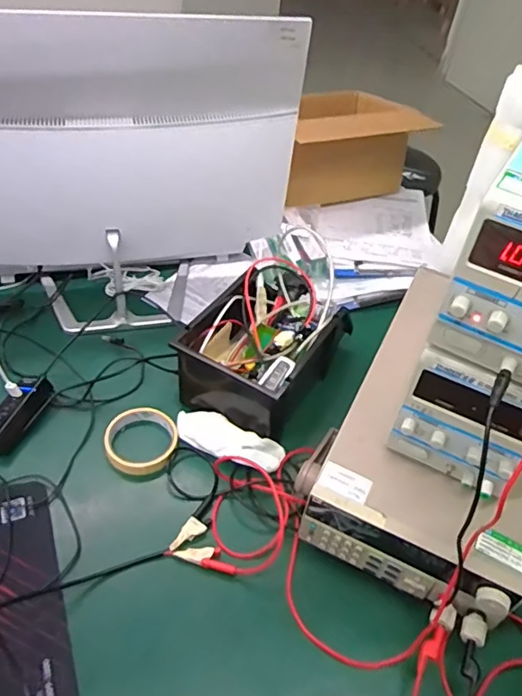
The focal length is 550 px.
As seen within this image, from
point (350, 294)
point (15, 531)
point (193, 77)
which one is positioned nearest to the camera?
point (15, 531)

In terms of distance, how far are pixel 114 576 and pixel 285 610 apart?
18.2 cm

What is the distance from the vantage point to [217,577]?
0.585 m

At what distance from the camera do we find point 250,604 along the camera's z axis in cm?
56.9

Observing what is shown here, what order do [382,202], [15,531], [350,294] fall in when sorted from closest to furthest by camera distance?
[15,531] < [350,294] < [382,202]

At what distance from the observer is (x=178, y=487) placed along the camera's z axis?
667 mm

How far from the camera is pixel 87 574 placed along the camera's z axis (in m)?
0.576

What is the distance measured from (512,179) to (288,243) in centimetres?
55.6

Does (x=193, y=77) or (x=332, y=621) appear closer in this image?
(x=332, y=621)

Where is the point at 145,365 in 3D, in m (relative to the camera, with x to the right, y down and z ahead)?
(-0.165, 0.025, 0.781)

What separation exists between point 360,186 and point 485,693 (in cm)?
87.1

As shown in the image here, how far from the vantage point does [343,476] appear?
0.567 m

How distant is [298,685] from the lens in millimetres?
524

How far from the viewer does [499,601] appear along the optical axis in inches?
19.97

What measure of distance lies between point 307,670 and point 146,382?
1.362 ft

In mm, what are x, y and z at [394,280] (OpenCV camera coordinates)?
(236, -119, 970)

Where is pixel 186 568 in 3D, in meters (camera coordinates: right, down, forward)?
(-0.080, 0.237, 0.591)

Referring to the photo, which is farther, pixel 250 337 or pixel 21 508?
pixel 250 337

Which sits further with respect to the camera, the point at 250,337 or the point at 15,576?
the point at 250,337

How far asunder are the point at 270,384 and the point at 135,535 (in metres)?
0.237

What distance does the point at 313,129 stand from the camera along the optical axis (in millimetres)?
927

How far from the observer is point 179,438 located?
703 mm

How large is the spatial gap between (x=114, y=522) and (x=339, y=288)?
542 mm
